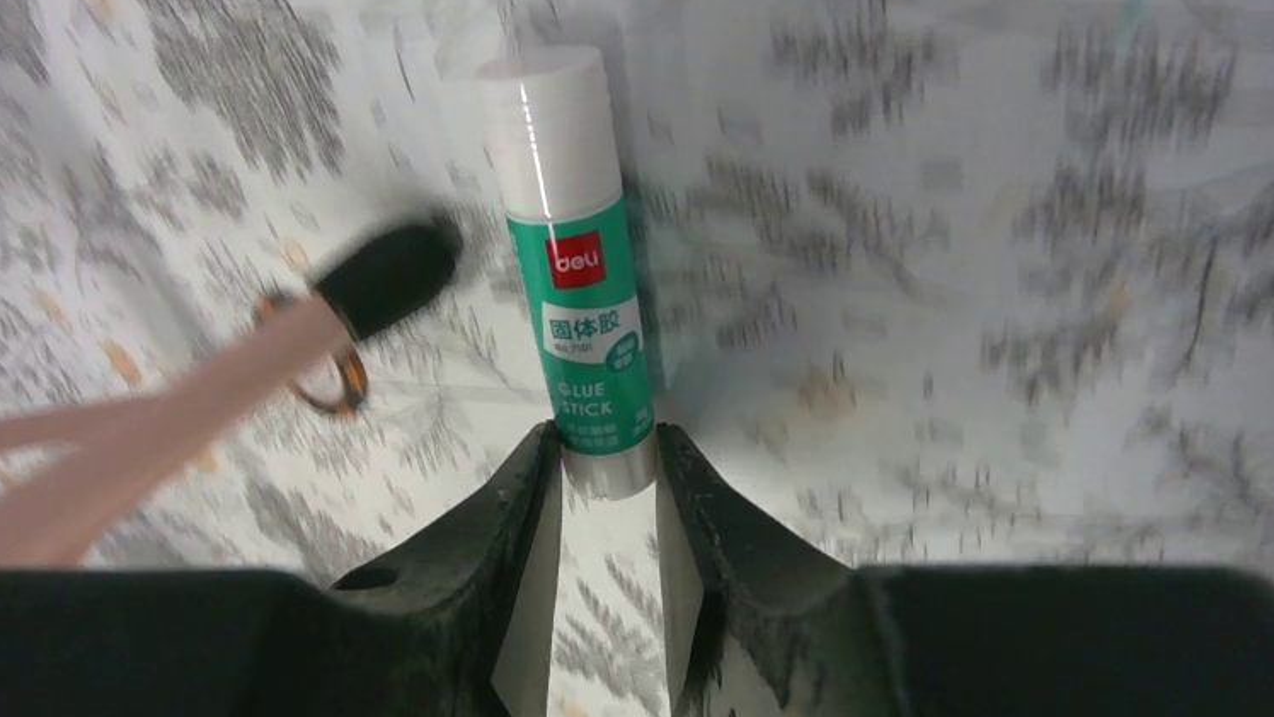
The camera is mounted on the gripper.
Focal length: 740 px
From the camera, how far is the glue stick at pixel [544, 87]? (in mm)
108 mm.
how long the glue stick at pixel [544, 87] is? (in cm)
8.4 cm.
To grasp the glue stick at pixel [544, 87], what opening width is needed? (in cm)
1.9 cm.
